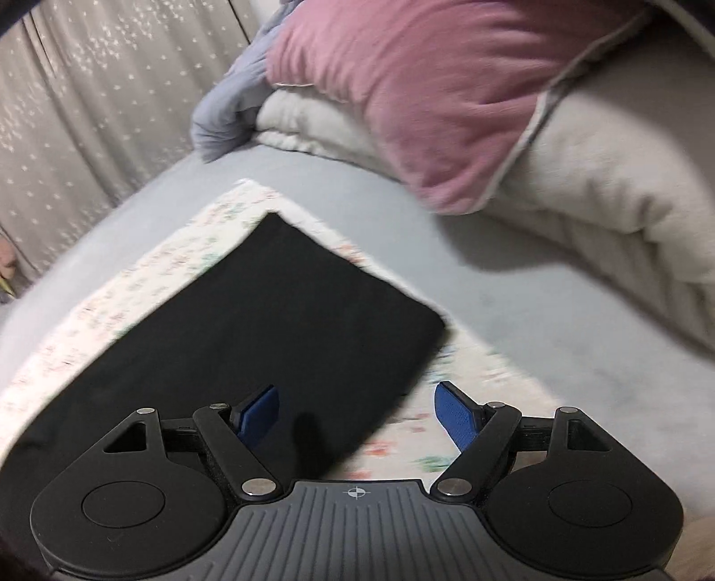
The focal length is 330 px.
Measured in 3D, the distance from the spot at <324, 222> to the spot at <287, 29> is 25.5 cm.
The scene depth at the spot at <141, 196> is 79.7 cm.
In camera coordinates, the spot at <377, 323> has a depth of 17.0 cm.
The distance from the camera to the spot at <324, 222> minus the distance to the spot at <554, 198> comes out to 11.4 cm.
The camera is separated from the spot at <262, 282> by 23.1 cm.
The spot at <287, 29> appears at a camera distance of 27.2 cm.
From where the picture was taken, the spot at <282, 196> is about 33.2 cm away.
